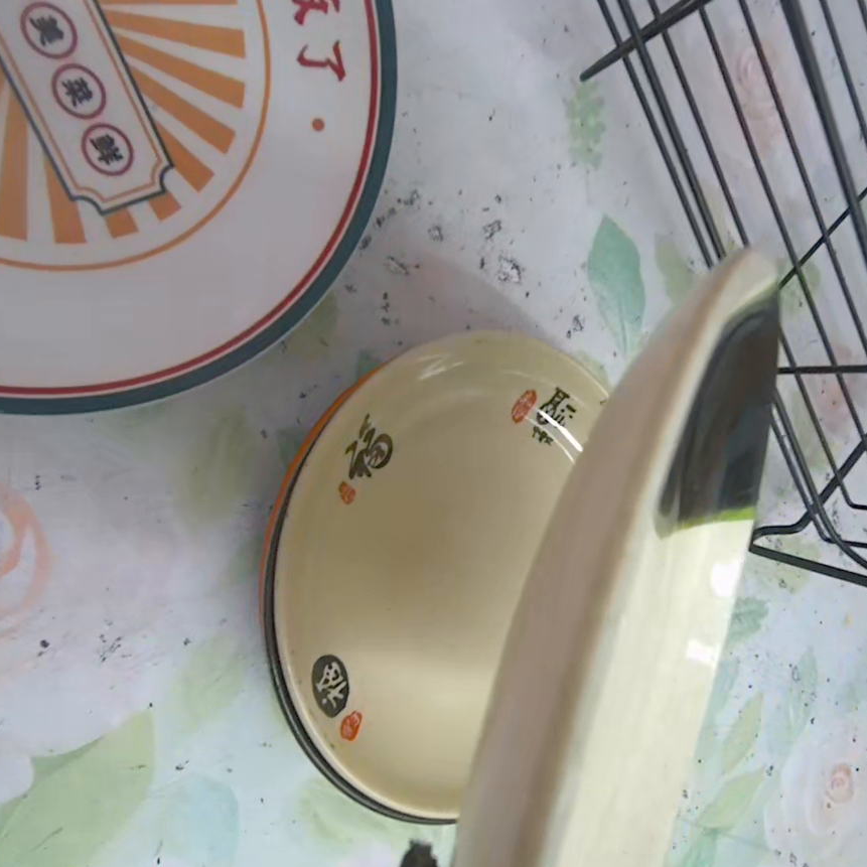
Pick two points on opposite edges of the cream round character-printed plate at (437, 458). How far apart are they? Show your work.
True size: about 13.7 cm
Edge pixels: (325, 774), (483, 333)
Size in pixels = sqrt((483 - 325)^2 + (774 - 333)^2) = 468 px
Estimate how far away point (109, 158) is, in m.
0.168
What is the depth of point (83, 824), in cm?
20.5
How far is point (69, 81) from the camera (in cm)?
16.3
